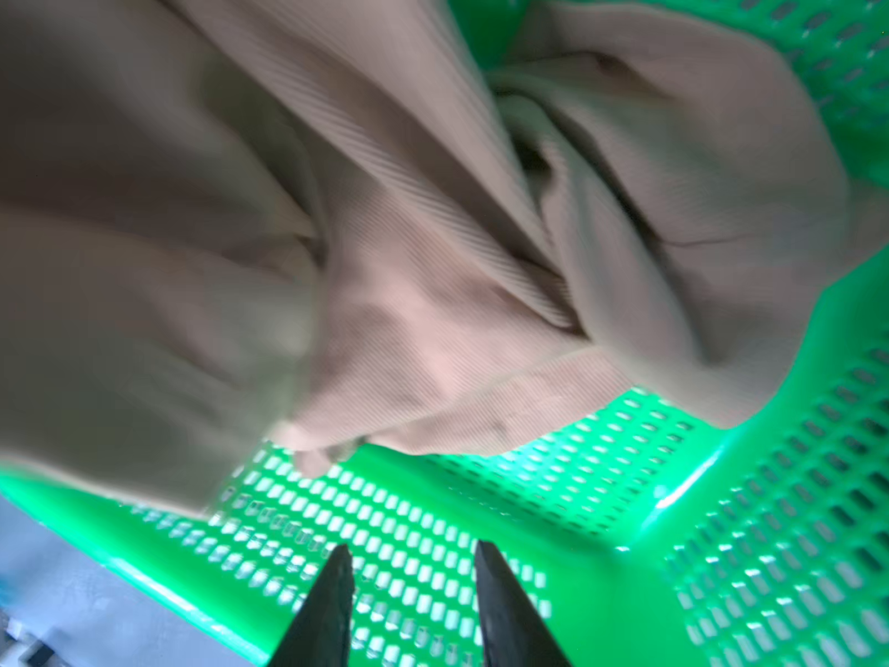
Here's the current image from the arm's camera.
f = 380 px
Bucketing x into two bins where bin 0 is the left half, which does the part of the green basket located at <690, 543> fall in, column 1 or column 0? column 1
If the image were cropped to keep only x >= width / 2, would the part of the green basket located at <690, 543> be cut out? no
